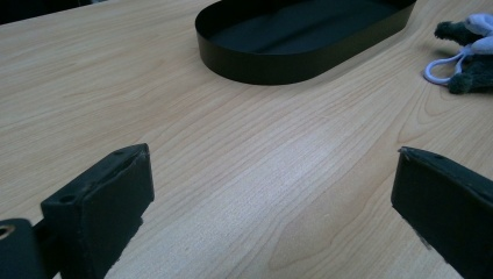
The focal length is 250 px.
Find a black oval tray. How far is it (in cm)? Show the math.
Pixel: (272, 42)
Edges: (199, 42), (377, 42)
Span in pixels = 377 - 199 = 178 px
Physical span ~ 19.2 cm
Depth = focal length * physical span / span in pixels = 250 * 19.2 / 178 = 27.0 cm
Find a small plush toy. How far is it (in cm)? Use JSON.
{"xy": [470, 31], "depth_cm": 23.4}
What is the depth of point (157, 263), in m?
0.129
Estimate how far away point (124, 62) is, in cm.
27.0
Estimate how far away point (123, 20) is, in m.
0.350
